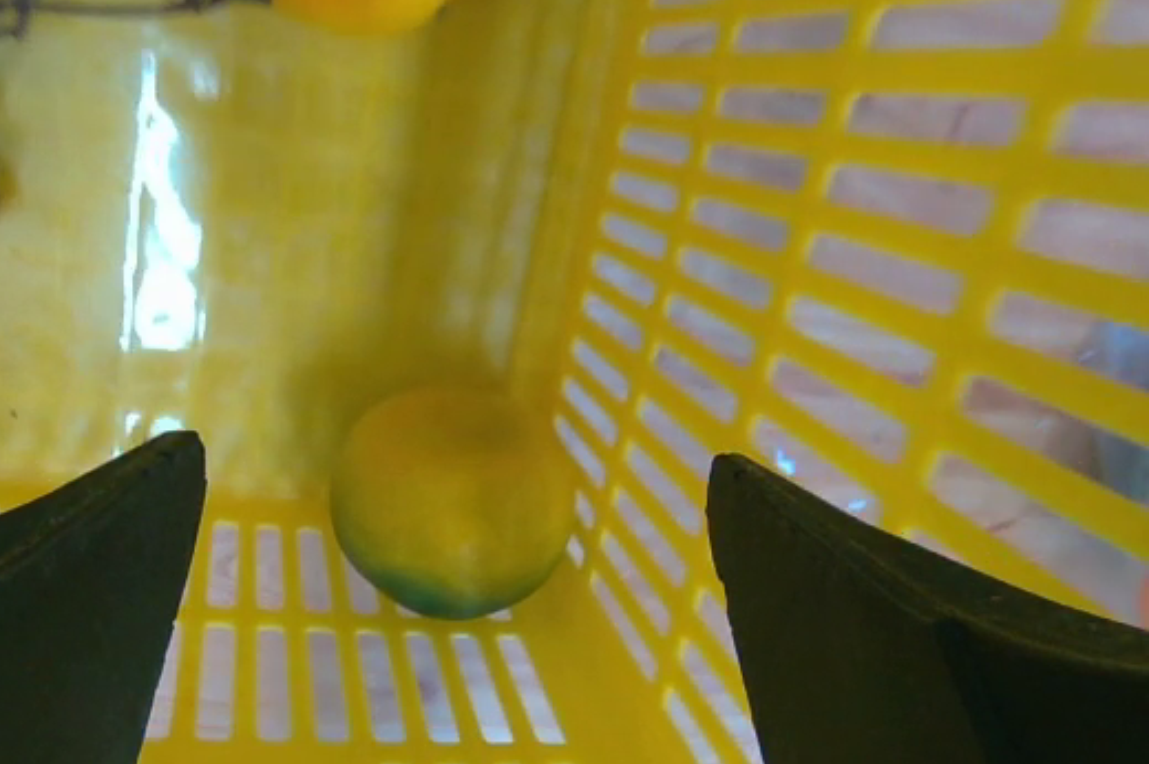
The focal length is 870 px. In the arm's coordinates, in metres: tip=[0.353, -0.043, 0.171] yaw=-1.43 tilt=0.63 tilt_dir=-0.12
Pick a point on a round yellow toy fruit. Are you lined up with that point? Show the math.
Round yellow toy fruit: at (449, 495)
Where the gripper would land if lowered straight down: (375, 286)
Error right in the image ≈ 0.015 m
Error up in the image ≈ -0.049 m
Image right, in the arm's axes = (cos(yaw), sin(yaw)) = (cos(-1.43), sin(-1.43)) = (0.140, -0.990)
Image up, in the arm's axes = (-sin(yaw), cos(yaw)) = (0.990, 0.140)
Move = error right · image right + error up · image up = 0.015 · (0.140, -0.990) + (-0.049) · (0.990, 0.140) = (-0.046, -0.022) m
Target = tip + move = (0.353, -0.043) + (-0.046, -0.022) = (0.307, -0.065) m
Length of the move = √((-0.046)² + (-0.022)²) = 0.051 m
Lined up (within 0.02 m)? 0.051 ≥ 0.02, so no
